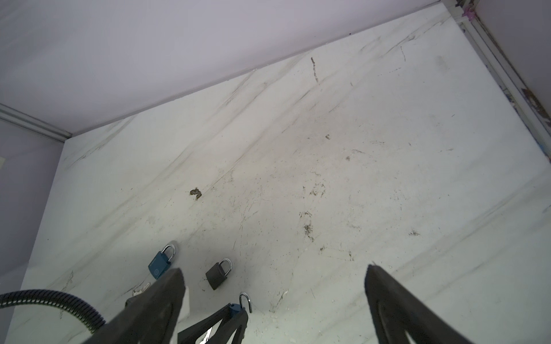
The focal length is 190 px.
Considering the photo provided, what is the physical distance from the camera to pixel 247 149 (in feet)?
1.392

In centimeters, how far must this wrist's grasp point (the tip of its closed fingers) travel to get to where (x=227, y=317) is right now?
23.2

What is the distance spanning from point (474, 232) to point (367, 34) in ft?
1.313

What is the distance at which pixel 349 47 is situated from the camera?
431 millimetres

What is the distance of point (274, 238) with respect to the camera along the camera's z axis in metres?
0.347

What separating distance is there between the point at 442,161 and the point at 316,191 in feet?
0.663

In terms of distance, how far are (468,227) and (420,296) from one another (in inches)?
4.53

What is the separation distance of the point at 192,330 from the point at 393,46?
56.6 cm

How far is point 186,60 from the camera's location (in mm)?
482

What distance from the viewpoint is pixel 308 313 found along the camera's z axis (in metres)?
0.297

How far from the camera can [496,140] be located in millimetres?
297

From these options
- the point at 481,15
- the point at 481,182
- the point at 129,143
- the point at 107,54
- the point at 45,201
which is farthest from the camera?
the point at 45,201

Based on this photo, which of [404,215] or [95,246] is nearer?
[404,215]

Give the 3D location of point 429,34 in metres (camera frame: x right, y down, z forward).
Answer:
(0.315, -0.247, 0.385)

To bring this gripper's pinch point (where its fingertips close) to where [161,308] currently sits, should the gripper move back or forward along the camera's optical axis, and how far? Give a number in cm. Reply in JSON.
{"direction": "back", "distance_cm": 1.7}

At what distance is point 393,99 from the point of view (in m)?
0.365

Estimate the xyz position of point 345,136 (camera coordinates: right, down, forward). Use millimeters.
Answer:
(140, -54, 369)

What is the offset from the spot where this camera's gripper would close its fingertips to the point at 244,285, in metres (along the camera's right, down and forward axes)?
(-0.047, 0.144, 0.243)

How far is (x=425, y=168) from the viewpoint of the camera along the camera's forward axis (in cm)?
31.3

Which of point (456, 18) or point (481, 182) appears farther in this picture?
point (456, 18)

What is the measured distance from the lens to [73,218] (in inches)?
20.41

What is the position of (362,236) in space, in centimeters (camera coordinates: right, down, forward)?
(14.4, 10.6, 30.8)

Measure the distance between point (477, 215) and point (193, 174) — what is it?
0.508 m

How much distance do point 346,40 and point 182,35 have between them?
366mm

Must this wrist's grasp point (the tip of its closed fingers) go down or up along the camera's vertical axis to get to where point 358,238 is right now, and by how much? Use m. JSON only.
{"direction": "down", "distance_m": 0.057}

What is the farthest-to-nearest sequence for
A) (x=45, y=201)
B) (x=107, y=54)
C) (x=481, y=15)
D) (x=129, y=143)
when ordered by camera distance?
(x=45, y=201) → (x=129, y=143) → (x=107, y=54) → (x=481, y=15)
